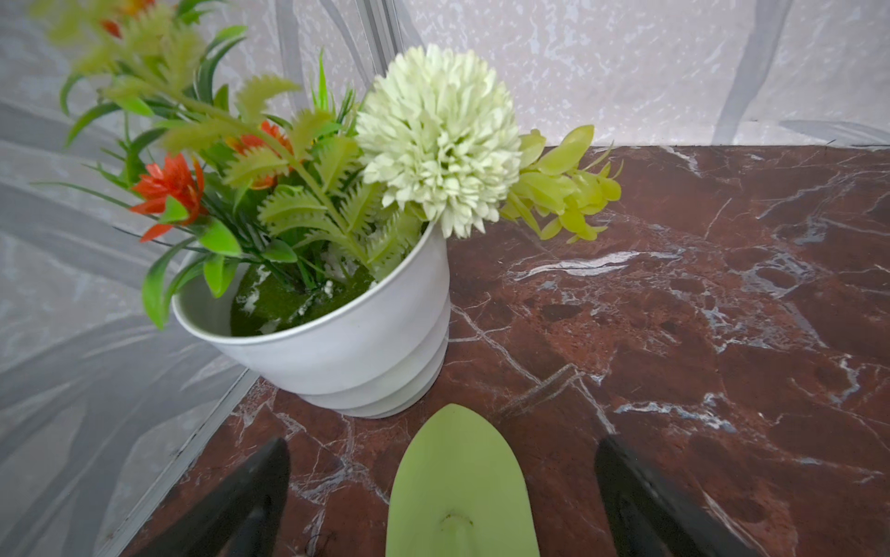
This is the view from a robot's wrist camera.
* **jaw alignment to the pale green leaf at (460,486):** 0.4 inches right, 3.1 inches down
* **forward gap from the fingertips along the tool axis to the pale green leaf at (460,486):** 1.6 inches
